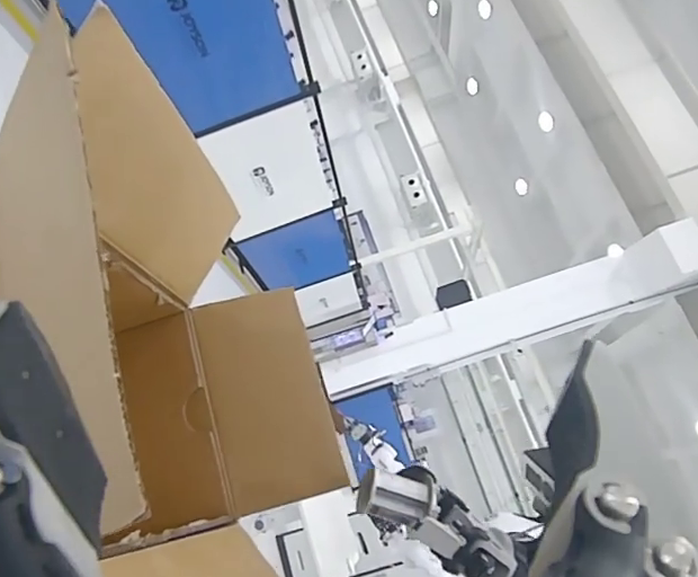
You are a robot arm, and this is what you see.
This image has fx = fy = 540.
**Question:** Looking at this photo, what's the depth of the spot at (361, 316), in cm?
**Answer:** I'd say 615.3 cm.

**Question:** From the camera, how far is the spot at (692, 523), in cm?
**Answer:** It's about 537.5 cm away.

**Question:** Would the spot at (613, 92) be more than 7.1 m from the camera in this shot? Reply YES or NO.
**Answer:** NO.

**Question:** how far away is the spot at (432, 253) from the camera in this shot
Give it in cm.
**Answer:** The camera is 710.9 cm from the spot at (432, 253).

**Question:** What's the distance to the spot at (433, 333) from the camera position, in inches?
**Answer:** The spot at (433, 333) sits about 235.2 in away.

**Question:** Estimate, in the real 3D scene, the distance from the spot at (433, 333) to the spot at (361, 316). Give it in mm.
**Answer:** Straight line: 818 mm.

